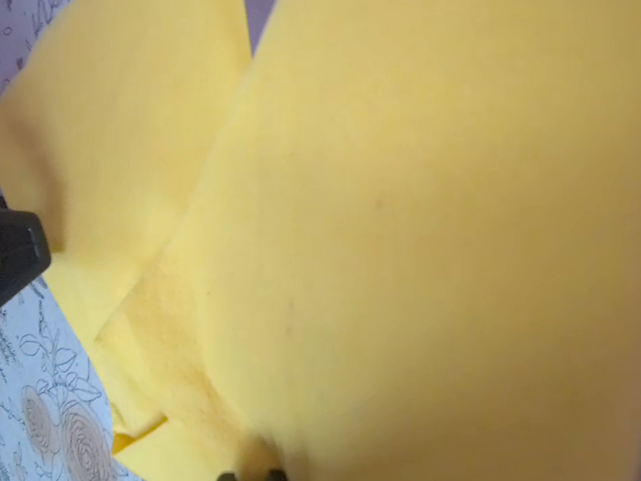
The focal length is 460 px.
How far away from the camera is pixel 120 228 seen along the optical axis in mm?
110

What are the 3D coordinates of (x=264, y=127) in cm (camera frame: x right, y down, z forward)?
(-1.0, -1.7, 7.3)

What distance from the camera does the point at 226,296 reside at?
0.288 feet

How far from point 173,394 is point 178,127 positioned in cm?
5.7

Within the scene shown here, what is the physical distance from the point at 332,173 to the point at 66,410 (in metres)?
0.146

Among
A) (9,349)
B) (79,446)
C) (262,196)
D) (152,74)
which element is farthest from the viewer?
(9,349)

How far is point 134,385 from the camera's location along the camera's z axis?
113 millimetres

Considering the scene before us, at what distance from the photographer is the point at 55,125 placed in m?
0.121

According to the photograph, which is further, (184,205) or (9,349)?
(9,349)

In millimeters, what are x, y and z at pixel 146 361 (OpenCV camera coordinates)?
(-43, 28, 106)

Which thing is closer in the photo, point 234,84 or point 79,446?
point 234,84

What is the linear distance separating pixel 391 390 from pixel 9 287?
0.329 ft

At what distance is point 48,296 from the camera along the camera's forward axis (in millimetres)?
152

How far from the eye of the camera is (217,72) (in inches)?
3.39

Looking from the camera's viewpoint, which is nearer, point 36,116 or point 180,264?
point 180,264

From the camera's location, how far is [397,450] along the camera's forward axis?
0.066 m

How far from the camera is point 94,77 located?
0.110 meters

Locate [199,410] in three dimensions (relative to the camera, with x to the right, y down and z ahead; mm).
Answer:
(-27, 35, 98)

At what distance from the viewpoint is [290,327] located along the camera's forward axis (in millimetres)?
78

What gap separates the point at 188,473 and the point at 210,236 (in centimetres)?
5.7

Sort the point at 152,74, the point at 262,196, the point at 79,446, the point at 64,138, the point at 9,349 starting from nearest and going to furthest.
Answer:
the point at 262,196
the point at 152,74
the point at 64,138
the point at 79,446
the point at 9,349

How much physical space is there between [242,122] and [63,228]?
3.09 inches
